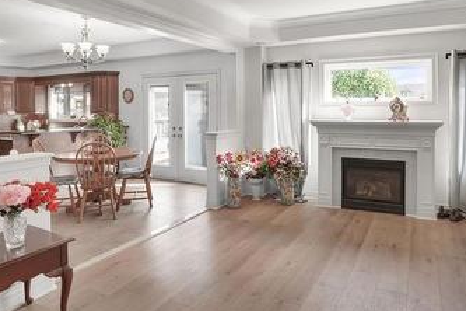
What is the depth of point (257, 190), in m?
4.977
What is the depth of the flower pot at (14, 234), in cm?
188.8
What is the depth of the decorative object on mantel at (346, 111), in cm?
468.6
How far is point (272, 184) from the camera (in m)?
5.172
